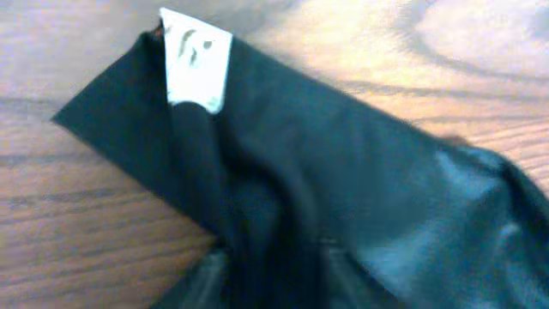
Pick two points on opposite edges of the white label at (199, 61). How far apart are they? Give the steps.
Actual size ≈ 2.3 cm
Edge pixels: (166, 57), (228, 66)
Size in pixels = √((228 - 166)² + (66 - 57)²) = 63 px
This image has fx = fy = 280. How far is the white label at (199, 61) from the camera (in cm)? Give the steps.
Depth = focal length × actual size / size in pixels = 280 × 2.3 / 63 = 10.2 cm
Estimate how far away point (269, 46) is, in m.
0.12
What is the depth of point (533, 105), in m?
0.16
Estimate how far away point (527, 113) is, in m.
0.16
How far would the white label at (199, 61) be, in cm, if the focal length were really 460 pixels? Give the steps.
Depth = focal length × actual size / size in pixels = 460 × 2.3 / 63 = 16.8 cm
